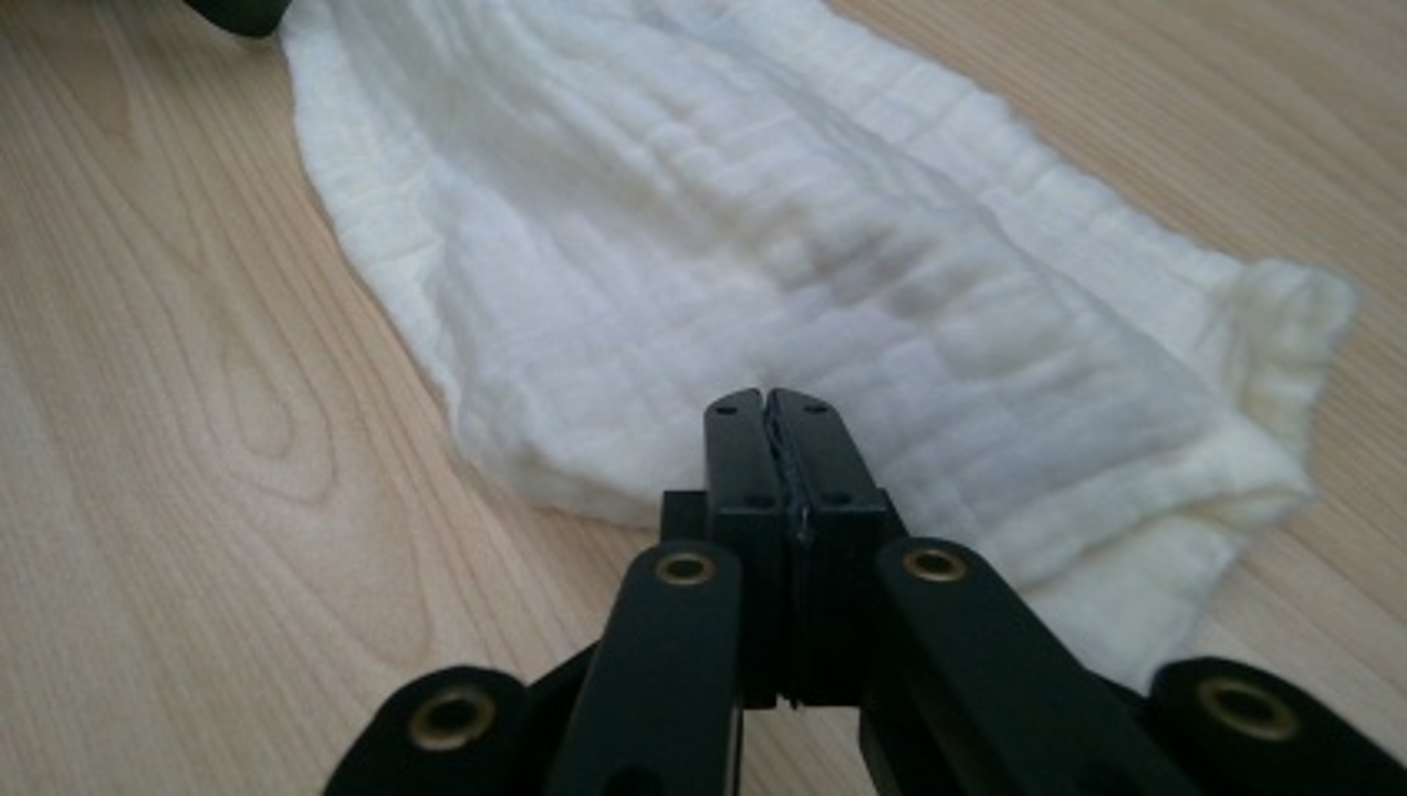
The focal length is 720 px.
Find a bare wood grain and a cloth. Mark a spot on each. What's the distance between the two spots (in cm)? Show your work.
Bare wood grain: at (267, 558), depth ≈ 12.7 cm
Cloth: at (685, 200), depth ≈ 14.0 cm
Gap across the image ≈ 10.0 cm
Depth gap = 14.0 - 12.7 = 1.3 cm
Straight-line distance = sqrt(gap across the image^2 + depth gap^2) = sqrt(10.0^2 + 1.3^2) = 10.1 cm
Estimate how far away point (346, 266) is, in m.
0.156
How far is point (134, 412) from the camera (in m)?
0.140
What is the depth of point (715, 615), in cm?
6.4
